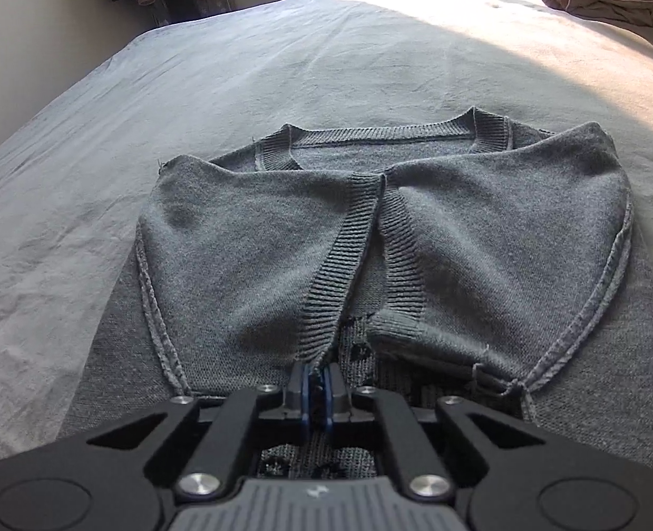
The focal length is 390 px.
Question: Give me the depth of the grey bed sheet @ (x=48, y=163). No need to be exact.
Answer: 50 cm

Question: Give me the depth of pixel (x=276, y=104). No need to be exact.
Answer: 40 cm

Question: Give me the depth of the grey knit sweater @ (x=234, y=254). No need to be exact.
Answer: 22 cm

Question: Give me the depth of pixel (x=645, y=245). No need to be exact.
Answer: 16 cm

Question: Give me the depth of pixel (x=380, y=314). No need to be exact.
Answer: 17 cm

Question: Give me the depth of pixel (x=71, y=219). No need to be exact.
Answer: 34 cm

Question: Distance of pixel (x=550, y=271) from the lens? No need to be exact.
Answer: 17 cm

Question: Please report the distance between the lens and pixel (x=481, y=102). No need to be exact.
Answer: 31 cm

